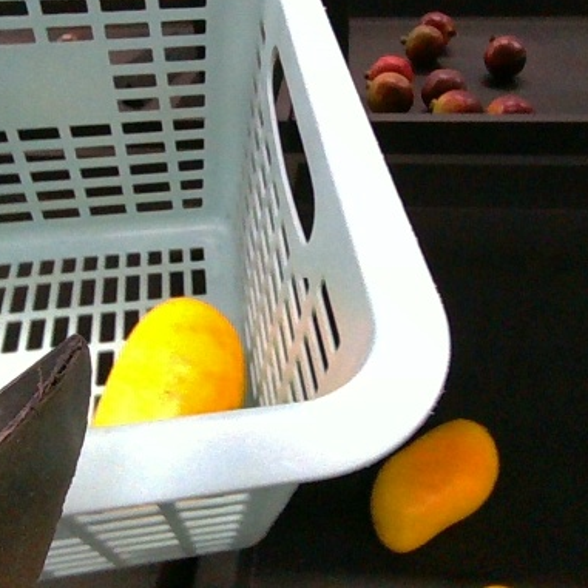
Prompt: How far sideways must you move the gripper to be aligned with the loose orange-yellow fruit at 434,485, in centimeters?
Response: Estimate: 8.3 centimeters right.

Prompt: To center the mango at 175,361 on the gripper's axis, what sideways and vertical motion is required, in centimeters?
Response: Move 5.7 centimeters left and 10.8 centimeters down.

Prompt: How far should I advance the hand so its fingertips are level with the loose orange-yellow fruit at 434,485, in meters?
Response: Roughly 0.181 meters ahead of the tips.

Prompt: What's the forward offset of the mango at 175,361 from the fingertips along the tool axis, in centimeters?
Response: It's 11.7 centimeters.

